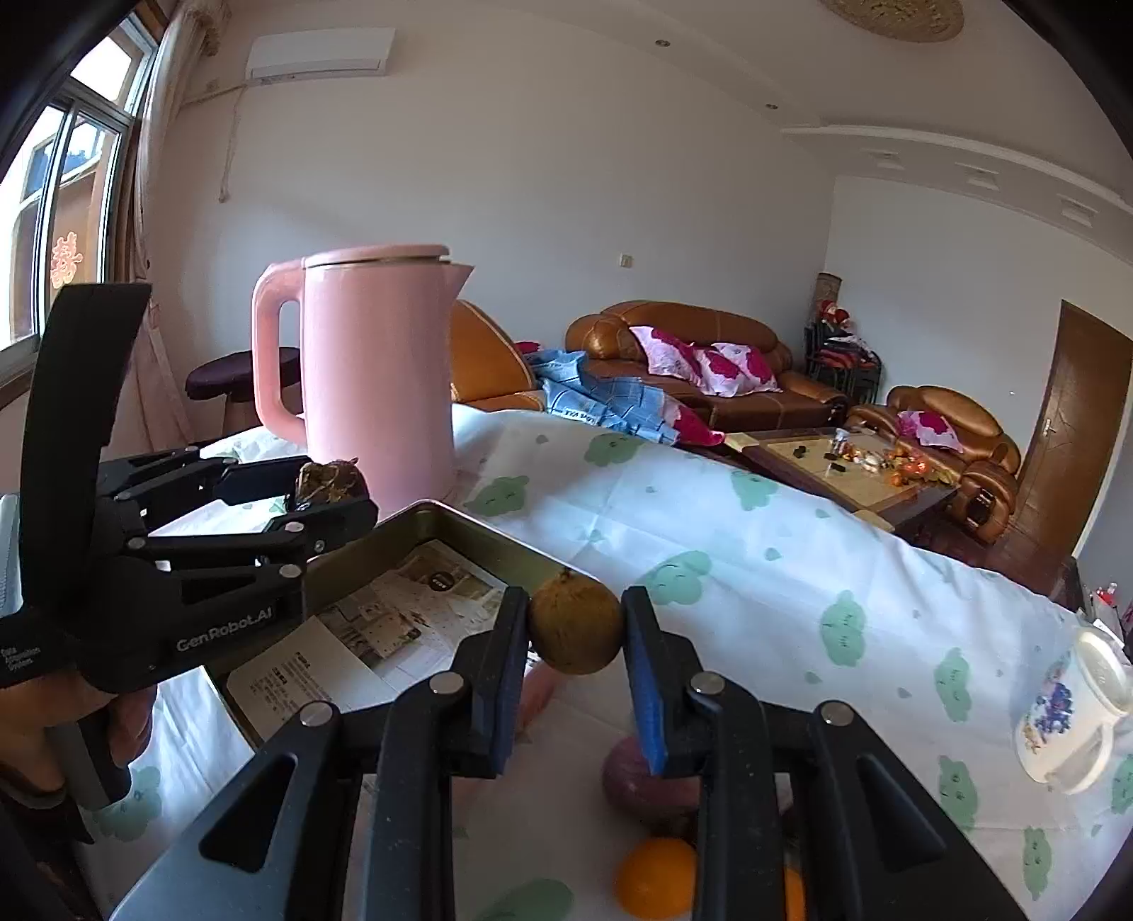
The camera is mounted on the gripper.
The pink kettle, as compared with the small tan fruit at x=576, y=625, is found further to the left in the image.
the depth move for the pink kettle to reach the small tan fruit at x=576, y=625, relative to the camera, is closer
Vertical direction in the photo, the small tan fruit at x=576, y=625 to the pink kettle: up.
